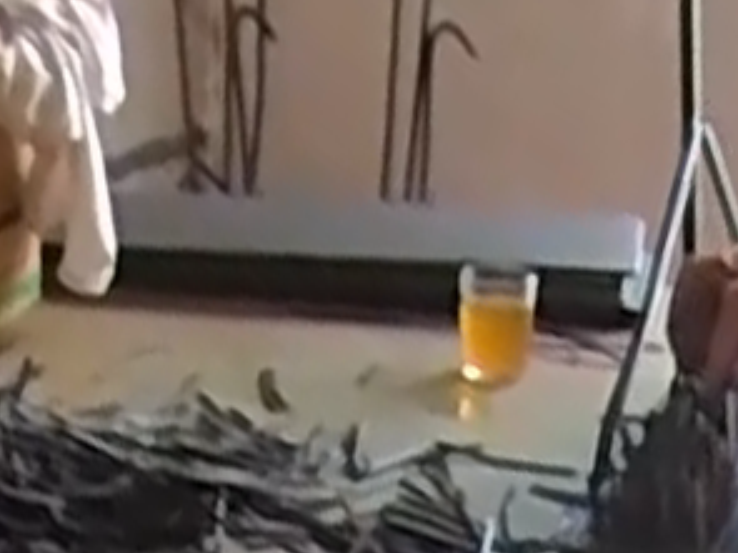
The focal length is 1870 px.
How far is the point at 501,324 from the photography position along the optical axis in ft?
4.616

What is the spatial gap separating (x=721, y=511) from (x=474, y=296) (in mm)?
552

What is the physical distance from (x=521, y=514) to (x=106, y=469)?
25.4 cm

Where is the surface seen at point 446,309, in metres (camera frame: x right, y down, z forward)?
(0.062, 0.026, 1.505)

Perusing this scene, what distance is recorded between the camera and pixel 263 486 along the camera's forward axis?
1.111 metres

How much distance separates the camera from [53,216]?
1.510m

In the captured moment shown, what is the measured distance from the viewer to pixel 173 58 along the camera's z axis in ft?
7.706

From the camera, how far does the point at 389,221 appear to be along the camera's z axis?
6.999 feet

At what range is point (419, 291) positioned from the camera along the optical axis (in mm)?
1516

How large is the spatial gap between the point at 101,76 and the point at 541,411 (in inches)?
17.01

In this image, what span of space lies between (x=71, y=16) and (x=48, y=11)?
0.064 ft

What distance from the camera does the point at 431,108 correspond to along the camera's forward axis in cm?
212.2

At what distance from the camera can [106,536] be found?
40.89 inches

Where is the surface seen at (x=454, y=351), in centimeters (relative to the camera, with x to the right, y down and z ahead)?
(6.5, 5.8, 143.5)

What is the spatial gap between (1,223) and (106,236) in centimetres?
9.4

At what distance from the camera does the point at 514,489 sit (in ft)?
3.908

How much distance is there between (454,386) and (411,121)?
0.784m

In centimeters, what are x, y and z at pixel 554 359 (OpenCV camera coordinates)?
(14.9, 6.6, 150.4)
